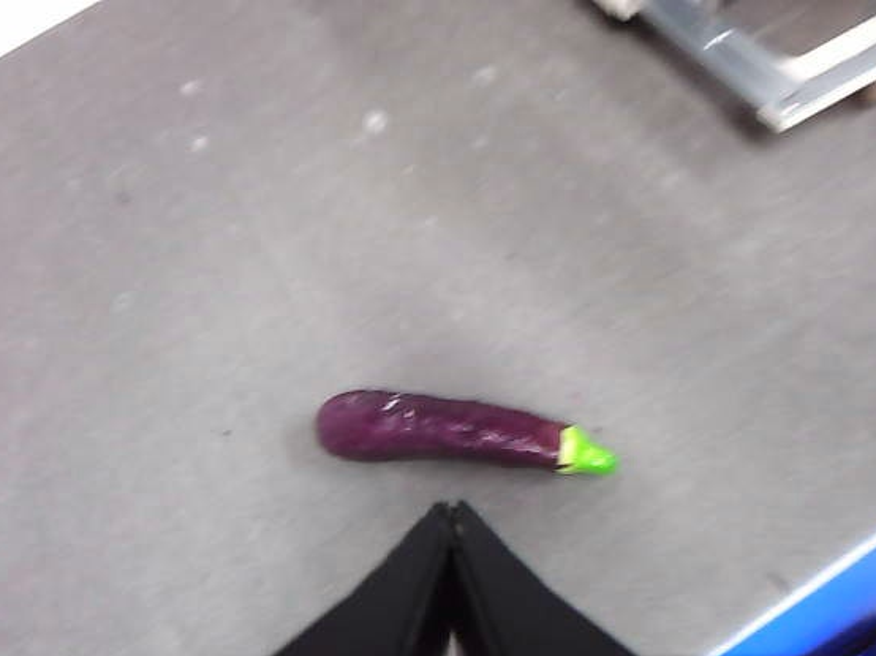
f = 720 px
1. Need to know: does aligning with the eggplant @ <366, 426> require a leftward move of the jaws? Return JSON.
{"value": true}
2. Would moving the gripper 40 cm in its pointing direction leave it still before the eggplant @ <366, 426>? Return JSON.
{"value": false}
